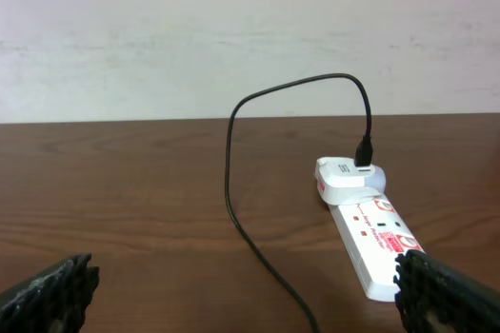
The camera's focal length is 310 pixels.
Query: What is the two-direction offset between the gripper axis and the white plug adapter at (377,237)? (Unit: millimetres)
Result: Right by 133 millimetres, down by 110 millimetres.
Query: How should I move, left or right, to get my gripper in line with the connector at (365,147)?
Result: Right.
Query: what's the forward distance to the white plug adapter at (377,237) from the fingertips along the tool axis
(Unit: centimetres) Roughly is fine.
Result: About 17 centimetres.
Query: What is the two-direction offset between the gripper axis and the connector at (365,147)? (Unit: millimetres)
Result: Right by 138 millimetres, down by 48 millimetres.
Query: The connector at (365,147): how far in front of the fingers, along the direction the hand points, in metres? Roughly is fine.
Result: About 0.25 metres.
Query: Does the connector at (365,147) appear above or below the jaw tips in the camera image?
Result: Above.
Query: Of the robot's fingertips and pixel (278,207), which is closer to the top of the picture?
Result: Pixel (278,207).
